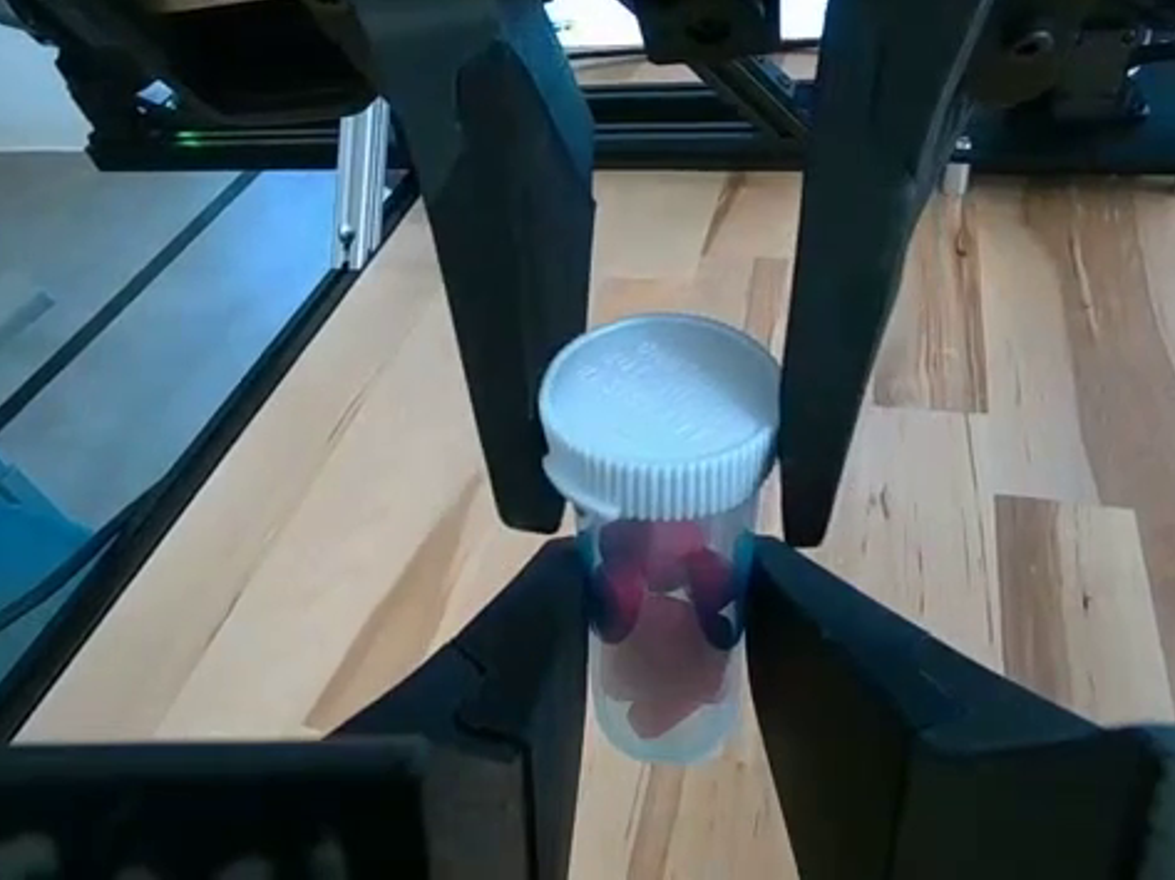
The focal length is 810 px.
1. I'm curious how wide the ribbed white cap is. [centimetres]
It measures about 2.4 cm.
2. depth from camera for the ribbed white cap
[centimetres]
It's 8.7 cm away.
